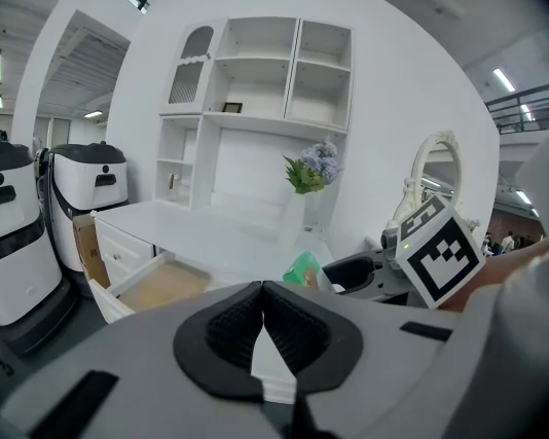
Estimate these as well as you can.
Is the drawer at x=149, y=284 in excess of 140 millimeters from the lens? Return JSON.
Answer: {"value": true}
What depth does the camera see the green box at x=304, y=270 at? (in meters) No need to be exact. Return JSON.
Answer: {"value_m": 0.20}
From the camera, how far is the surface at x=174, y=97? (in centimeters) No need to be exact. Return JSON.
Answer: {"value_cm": 60}
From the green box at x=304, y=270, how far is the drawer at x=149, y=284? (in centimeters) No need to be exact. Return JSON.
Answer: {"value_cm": 42}
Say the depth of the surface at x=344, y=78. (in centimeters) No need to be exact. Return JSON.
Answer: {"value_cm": 58}
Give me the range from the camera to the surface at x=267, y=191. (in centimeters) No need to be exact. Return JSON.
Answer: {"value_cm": 96}
